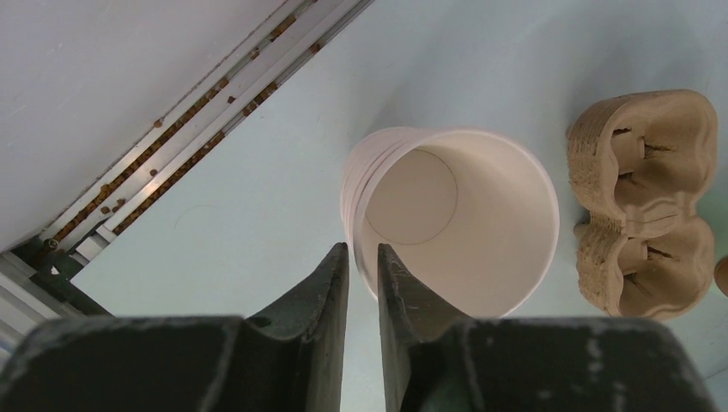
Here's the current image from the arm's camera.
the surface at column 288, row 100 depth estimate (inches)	13.4
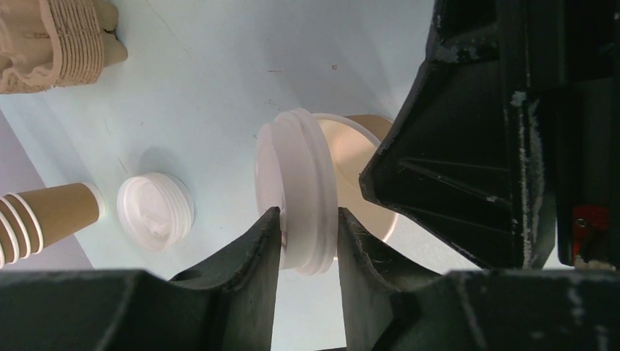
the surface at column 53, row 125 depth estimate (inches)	19.1
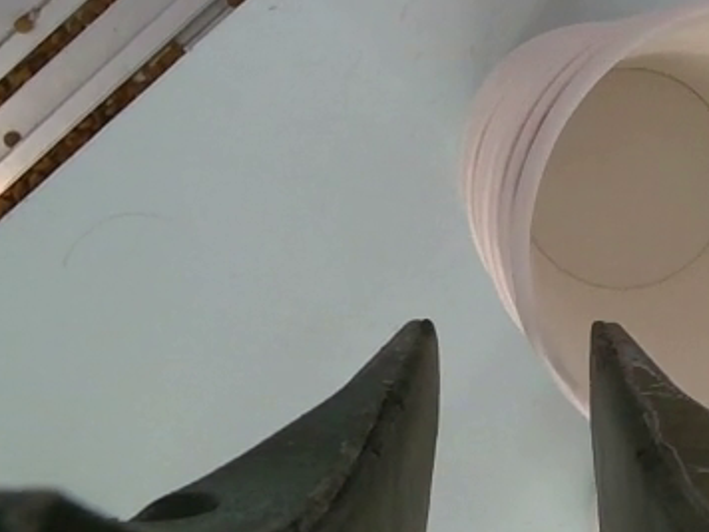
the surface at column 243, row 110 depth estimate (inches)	14.3
